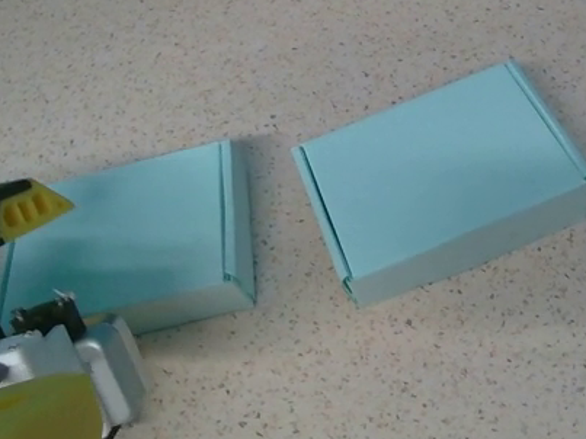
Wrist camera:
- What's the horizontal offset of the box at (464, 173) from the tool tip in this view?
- right: 5.1 centimetres
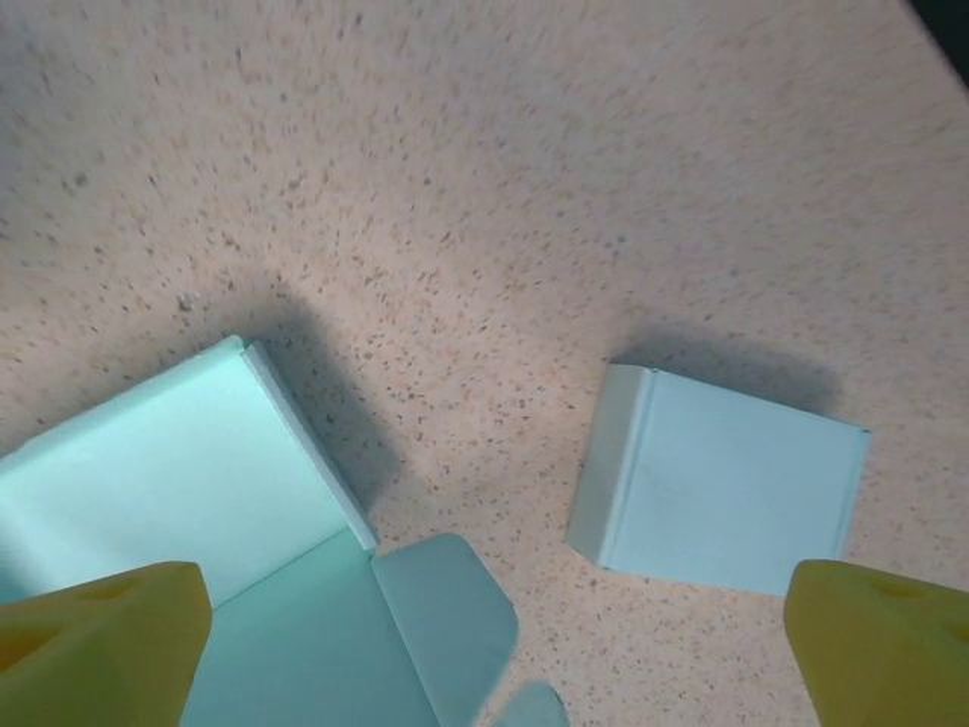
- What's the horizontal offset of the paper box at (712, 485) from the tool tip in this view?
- right: 11.3 centimetres
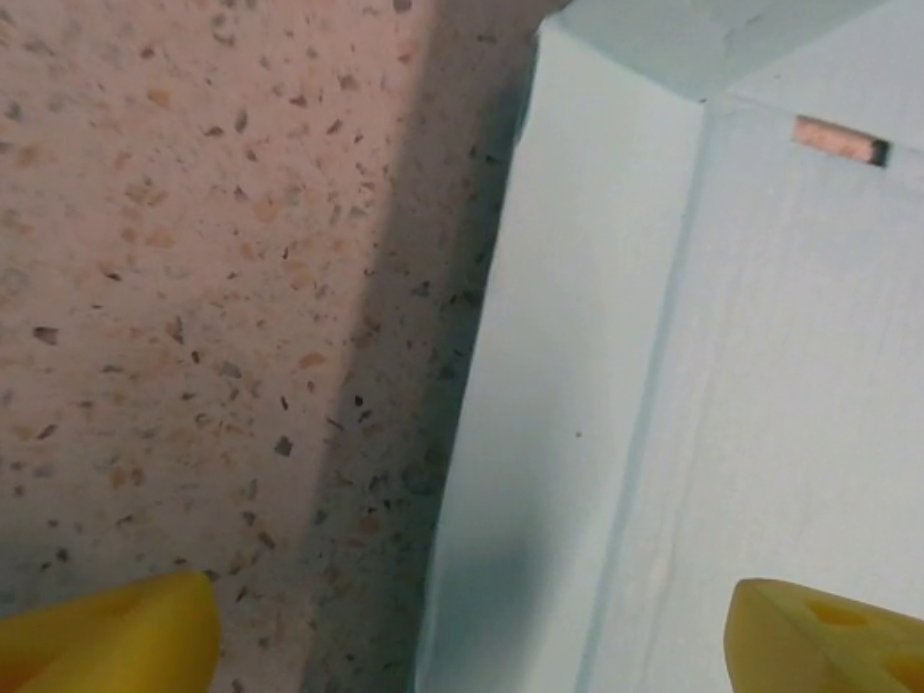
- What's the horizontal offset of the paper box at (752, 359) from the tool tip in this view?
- right: 5.1 centimetres
